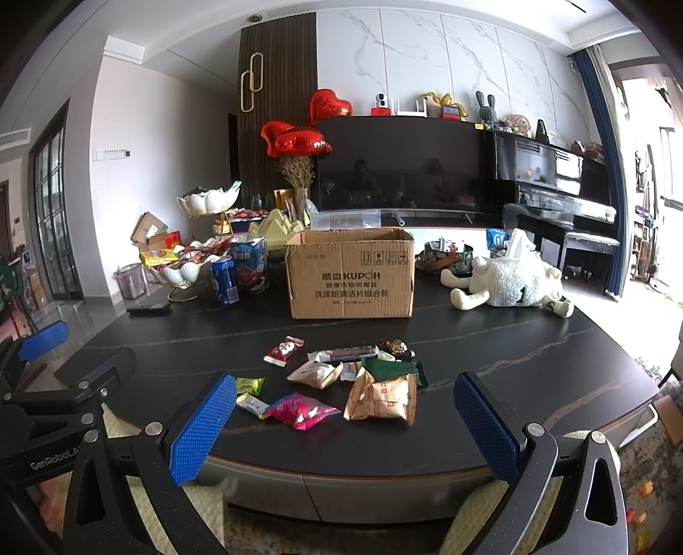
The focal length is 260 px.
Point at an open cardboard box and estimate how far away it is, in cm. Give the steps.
Location: (350, 276)
Opposite edges: (286, 275), (414, 272)
Span in pixels = sqrt((414 - 286)^2 + (275 - 272)^2) = 128 px
Actual span ≈ 23.0 cm
Depth = focal length * actual span / span in pixels = 260 * 23.0 / 128 = 46.7 cm
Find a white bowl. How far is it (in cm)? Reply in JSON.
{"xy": [184, 271], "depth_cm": 54.7}
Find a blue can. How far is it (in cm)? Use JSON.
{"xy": [225, 282], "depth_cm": 56.0}
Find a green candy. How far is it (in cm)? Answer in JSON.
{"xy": [249, 385], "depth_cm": 33.0}
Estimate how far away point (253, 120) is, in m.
1.668
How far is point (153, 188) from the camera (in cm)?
203.2
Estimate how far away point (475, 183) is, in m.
1.687
